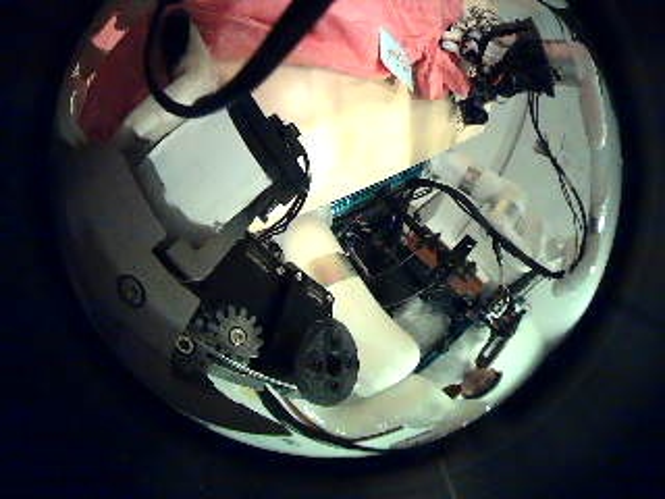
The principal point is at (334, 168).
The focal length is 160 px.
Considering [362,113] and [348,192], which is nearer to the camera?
[362,113]

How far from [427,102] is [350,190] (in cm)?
21.7

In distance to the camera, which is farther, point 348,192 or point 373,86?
point 348,192

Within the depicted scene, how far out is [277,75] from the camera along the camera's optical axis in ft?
0.44

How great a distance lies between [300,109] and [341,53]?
0.08 m

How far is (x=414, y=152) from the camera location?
0.31m

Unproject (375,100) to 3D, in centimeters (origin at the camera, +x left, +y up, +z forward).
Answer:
(-5.5, 9.3, 20.2)

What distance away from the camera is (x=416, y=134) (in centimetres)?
28.5

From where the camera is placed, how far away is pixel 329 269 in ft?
0.62

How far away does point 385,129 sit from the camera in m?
0.24

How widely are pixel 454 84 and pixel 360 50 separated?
0.23 meters

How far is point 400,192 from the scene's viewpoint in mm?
459

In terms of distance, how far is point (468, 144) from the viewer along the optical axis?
0.95m

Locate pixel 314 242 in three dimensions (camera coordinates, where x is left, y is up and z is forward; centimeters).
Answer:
(3.0, -11.1, 22.3)

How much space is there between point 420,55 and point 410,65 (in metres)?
0.03

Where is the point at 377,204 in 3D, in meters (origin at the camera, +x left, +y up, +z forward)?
(-0.115, -0.099, 0.416)

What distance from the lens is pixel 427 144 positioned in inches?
12.72

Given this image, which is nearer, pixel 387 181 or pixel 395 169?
pixel 395 169

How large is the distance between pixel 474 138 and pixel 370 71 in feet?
3.99

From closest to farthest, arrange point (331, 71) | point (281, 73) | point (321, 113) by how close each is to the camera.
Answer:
point (281, 73), point (331, 71), point (321, 113)

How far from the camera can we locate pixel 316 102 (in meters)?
0.17

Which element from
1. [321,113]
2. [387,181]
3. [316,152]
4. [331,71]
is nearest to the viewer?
[331,71]

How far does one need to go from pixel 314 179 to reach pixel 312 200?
1.56 inches
